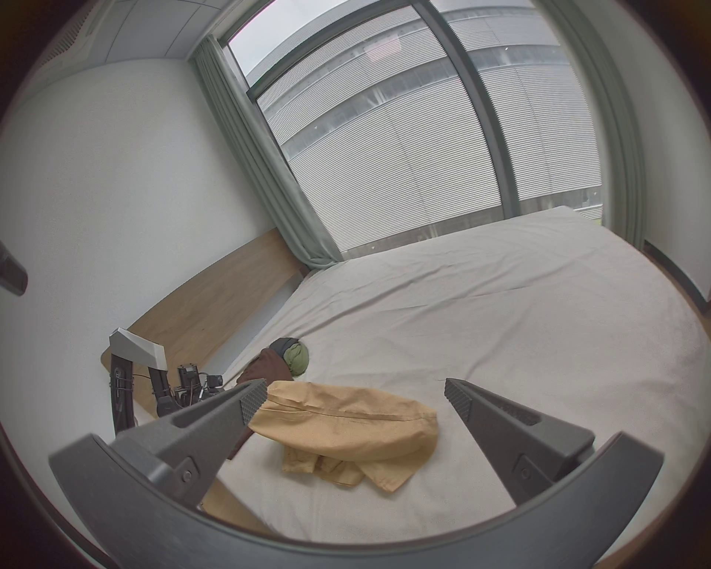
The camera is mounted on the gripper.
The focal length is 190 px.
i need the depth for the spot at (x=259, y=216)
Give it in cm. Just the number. 137.3
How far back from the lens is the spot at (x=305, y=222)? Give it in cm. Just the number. 138.9
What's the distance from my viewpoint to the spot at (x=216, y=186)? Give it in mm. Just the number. 1086
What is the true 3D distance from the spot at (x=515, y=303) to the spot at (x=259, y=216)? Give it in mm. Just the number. 1640
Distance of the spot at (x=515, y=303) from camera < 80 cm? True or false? true
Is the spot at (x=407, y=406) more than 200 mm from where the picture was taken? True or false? true
